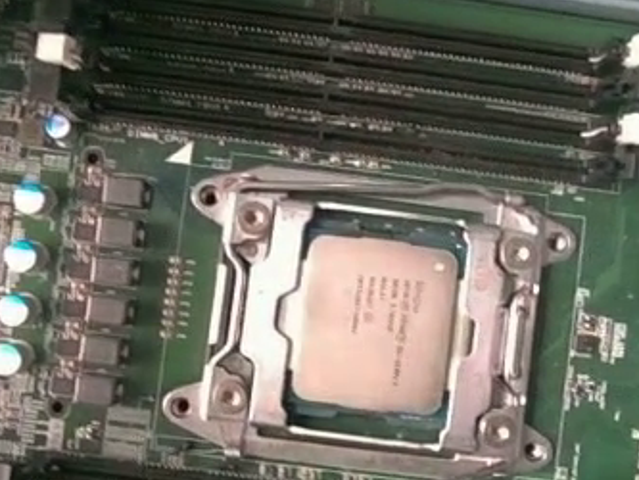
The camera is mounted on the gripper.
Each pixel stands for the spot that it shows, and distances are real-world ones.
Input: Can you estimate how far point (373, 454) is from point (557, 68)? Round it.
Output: ~12 cm
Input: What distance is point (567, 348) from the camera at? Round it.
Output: ~21 cm
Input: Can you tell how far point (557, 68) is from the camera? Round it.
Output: ~21 cm
